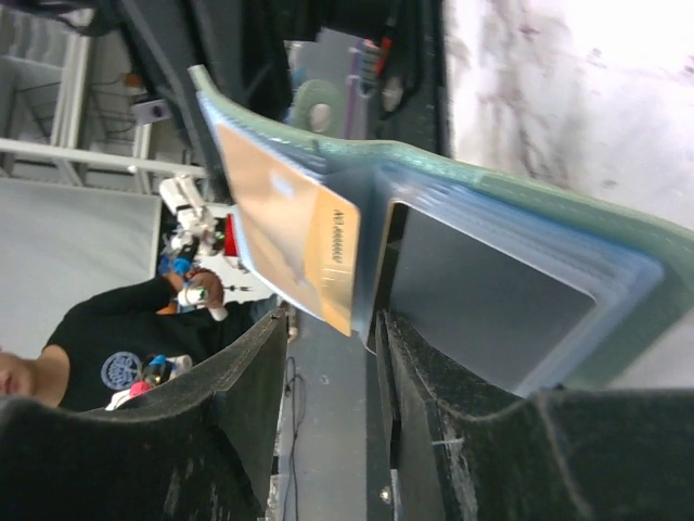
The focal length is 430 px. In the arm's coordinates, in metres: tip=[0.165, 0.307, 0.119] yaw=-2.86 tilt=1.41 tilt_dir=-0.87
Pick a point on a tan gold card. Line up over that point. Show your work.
Tan gold card: pixel (299, 227)
Spot straight below the gripper: (366, 320)
Gap right in the picture: about 0.012 m, ignoring height (the point only appears left of the landing spot because of the viewpoint)
Gap up in the picture: about 0.028 m
Picture right, in the arm's axes = (cos(yaw), sin(yaw)) = (cos(-2.86), sin(-2.86)) = (-0.961, -0.278)
Picture up, in the arm's axes = (-sin(yaw), cos(yaw)) = (0.278, -0.961)
Move = gap right * picture right + gap up * picture up = 0.012 * (-0.961, -0.278) + 0.028 * (0.278, -0.961) = (-0.004, -0.030) m
Target = tip + move = (0.165, 0.307) + (-0.004, -0.030) = (0.161, 0.277) m
Length of the move = sqrt((-0.004)^2 + (-0.030)^2) = 0.030 m
Lined up before moving (within 0.02 m)? 0.030 >= 0.02, so no
